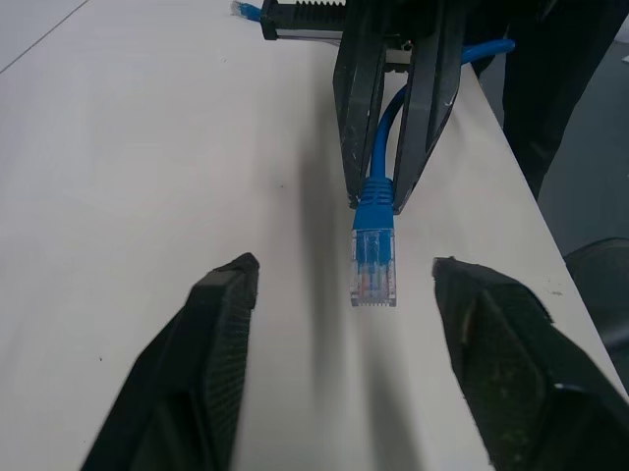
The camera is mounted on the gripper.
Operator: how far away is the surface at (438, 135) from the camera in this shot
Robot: 0.115 m
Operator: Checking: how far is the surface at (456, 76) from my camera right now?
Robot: 0.115 m
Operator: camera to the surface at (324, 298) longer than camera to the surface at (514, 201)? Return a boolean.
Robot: false
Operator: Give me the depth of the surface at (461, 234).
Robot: 0.192 m
